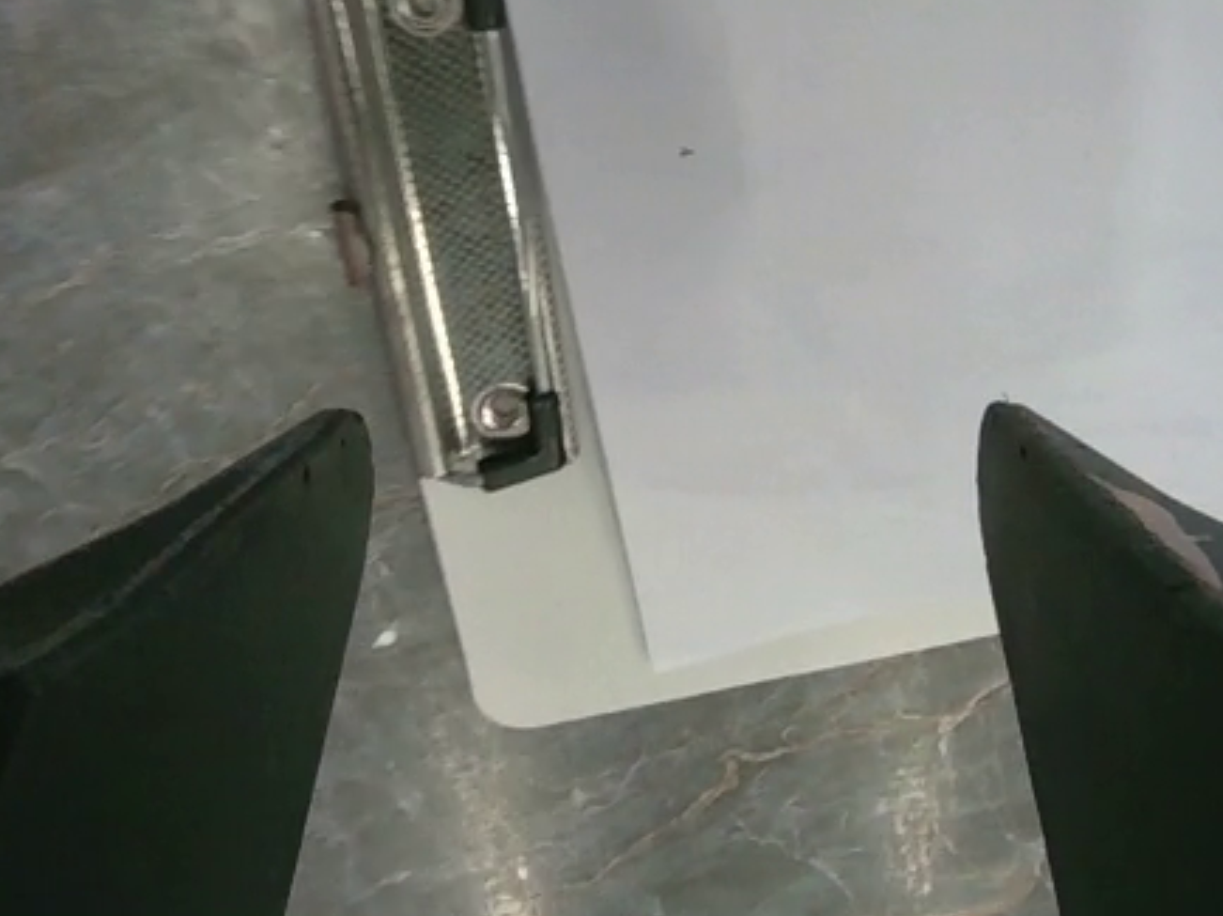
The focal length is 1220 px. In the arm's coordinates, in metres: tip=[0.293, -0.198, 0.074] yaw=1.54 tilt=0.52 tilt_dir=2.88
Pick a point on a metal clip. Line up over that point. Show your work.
Metal clip: pixel (443, 181)
Where the gripper would land: (623, 257)
Error right in the image ≈ -0.028 m
Error up in the image ≈ 0.015 m
Image right, in the arm's axes = (cos(yaw), sin(yaw)) = (cos(1.54), sin(1.54)) = (0.031, 1.000)
Image up, in the arm's axes = (-sin(yaw), cos(yaw)) = (-1.000, 0.031)
Move = error right · image right + error up · image up = -0.028 · (0.031, 1.000) + 0.015 · (-1.000, 0.031) = (-0.016, -0.028) m
Target = tip + move = (0.293, -0.198) + (-0.016, -0.028) = (0.277, -0.226) m
Distance to move = √((-0.016)² + (-0.028)²) = 0.032 m
Lined up before the move (within 0.02 m)? 0.032 ≥ 0.02, so no
